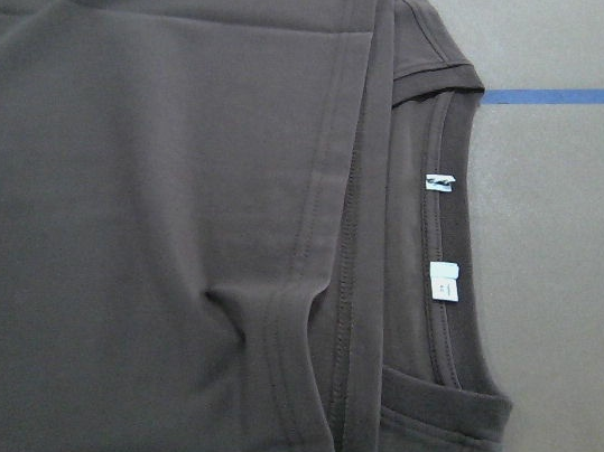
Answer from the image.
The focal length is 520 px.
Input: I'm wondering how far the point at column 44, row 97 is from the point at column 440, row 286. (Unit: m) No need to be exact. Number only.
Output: 0.26
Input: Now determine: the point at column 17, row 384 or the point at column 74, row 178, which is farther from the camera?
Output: point at column 74, row 178
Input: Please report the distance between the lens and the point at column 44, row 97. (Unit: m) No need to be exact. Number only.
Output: 0.31
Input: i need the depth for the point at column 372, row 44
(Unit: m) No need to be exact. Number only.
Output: 0.31
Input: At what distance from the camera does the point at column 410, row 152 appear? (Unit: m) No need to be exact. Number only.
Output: 0.28
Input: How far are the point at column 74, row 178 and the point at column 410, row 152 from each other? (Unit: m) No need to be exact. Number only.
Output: 0.18
